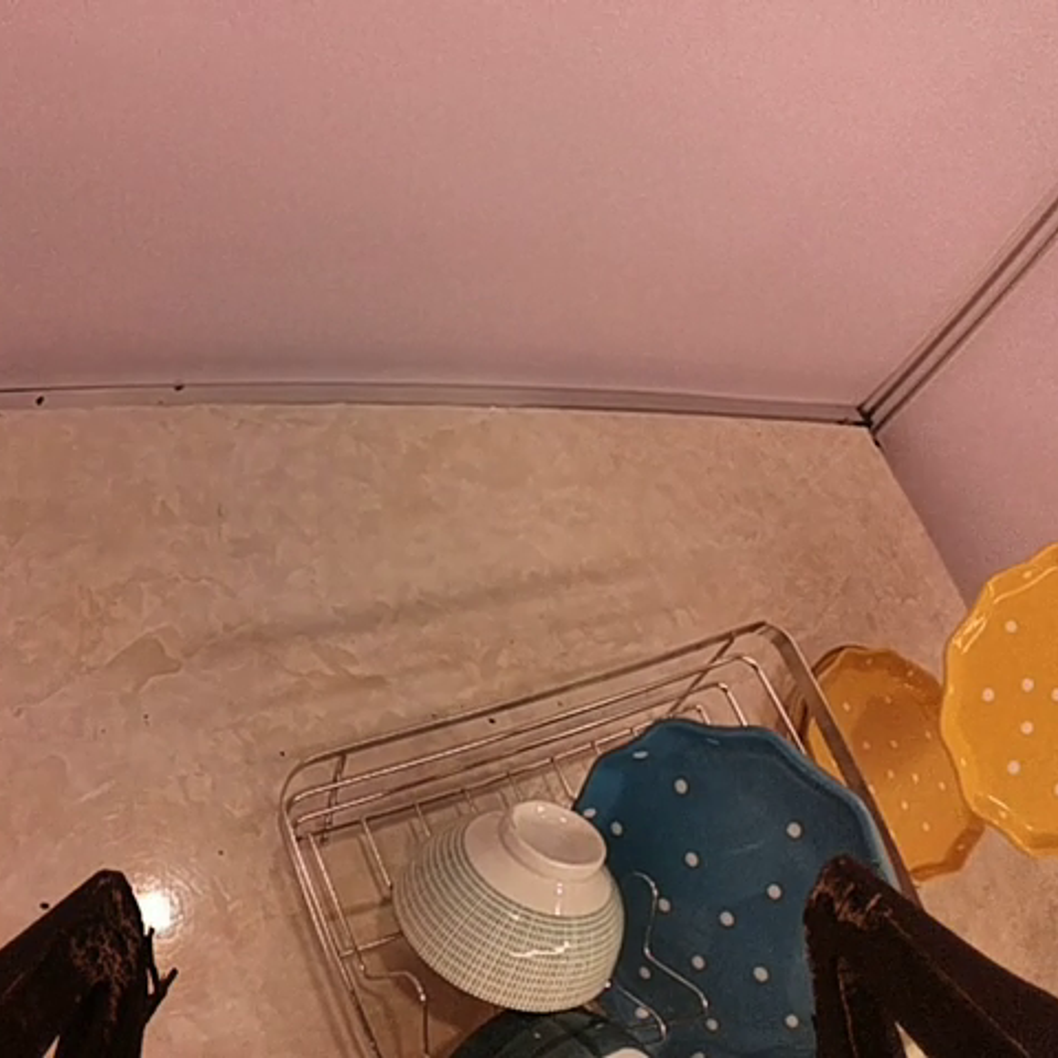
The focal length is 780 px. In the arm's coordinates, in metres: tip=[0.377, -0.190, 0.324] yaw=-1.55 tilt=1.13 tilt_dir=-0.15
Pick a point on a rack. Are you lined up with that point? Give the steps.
Rack: pixel (360, 803)
Spot straight below the gripper: (257, 994)
Gap right in the picture ~ 0.048 m
Gap up in the picture ~ 0.110 m
Picture right, in the arm's axes = (cos(yaw), sin(yaw)) = (cos(-1.55), sin(-1.55)) = (0.021, -1.000)
Picture up, in the arm's axes = (-sin(yaw), cos(yaw)) = (1.000, 0.021)
Move = gap right * picture right + gap up * picture up = 0.048 * (0.021, -1.000) + 0.110 * (1.000, 0.021) = (0.111, -0.046) m
New position = tip + move = (0.377, -0.190) + (0.111, -0.046) = (0.488, -0.236) m
Length of the move = sqrt(0.111**2 + (-0.046)**2) = 0.120 m
Lined up (within 0.02 m)? 0.120 >= 0.02, so no
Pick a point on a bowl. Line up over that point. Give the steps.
Bowl: pixel (508, 902)
Spot straight below the gripper: (257, 994)
Gap right in the picture ~ 0.089 m
Gap up in the picture ~ 0.038 m
Picture right, in the arm's axes = (cos(yaw), sin(yaw)) = (cos(-1.55), sin(-1.55)) = (0.021, -1.000)
Picture up, in the arm's axes = (-sin(yaw), cos(yaw)) = (1.000, 0.021)
Move = gap right * picture right + gap up * picture up = 0.089 * (0.021, -1.000) + 0.038 * (1.000, 0.021) = (0.040, -0.088) m
New position = tip + move = (0.377, -0.190) + (0.040, -0.088) = (0.417, -0.278) m
Length of the move = sqrt(0.040**2 + (-0.088)**2) = 0.097 m
Lined up before moving (within 0.02 m)? 0.097 >= 0.02, so no
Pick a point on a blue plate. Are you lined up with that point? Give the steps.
Blue plate: pixel (717, 814)
Spot straight below the gripper: (257, 994)
Gap right in the picture ~ 0.182 m
Gap up in the picture ~ 0.073 m
Picture right, in the arm's axes = (cos(yaw), sin(yaw)) = (cos(-1.55), sin(-1.55)) = (0.021, -1.000)
Picture up, in the arm's axes = (-sin(yaw), cos(yaw)) = (1.000, 0.021)
Move = gap right * picture right + gap up * picture up = 0.182 * (0.021, -1.000) + 0.073 * (1.000, 0.021) = (0.077, -0.180) m
New position = tip + move = (0.377, -0.190) + (0.077, -0.180) = (0.454, -0.370) m
Length of the move = sqrt(0.077**2 + (-0.180)**2) = 0.196 m
Lined up (within 0.02 m)? 0.196 >= 0.02, so no
